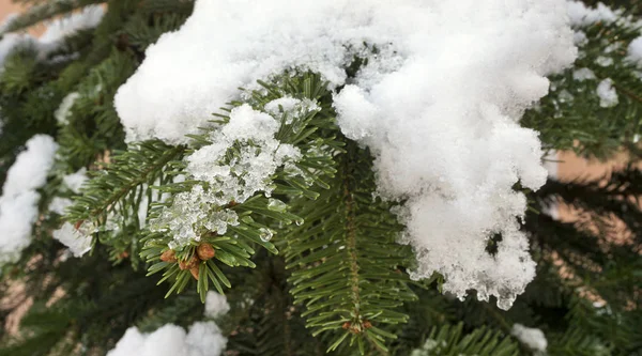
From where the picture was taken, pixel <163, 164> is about 32.3 cm away.
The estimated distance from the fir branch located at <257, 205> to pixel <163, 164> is 8.7 cm.
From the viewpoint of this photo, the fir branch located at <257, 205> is 26.1 cm away.
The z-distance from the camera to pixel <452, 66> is 30.5 cm.
